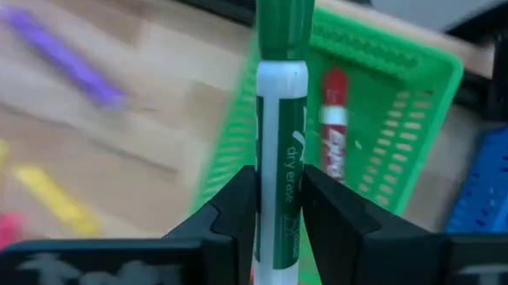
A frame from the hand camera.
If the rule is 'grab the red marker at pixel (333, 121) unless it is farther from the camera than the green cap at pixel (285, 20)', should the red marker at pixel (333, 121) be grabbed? No
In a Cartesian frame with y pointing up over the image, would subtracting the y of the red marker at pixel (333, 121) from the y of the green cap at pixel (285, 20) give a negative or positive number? Positive
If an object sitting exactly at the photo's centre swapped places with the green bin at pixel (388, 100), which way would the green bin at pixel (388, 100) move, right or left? Left
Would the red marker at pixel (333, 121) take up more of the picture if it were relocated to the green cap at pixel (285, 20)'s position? Yes
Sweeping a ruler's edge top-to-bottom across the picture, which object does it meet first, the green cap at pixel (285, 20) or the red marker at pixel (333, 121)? The green cap
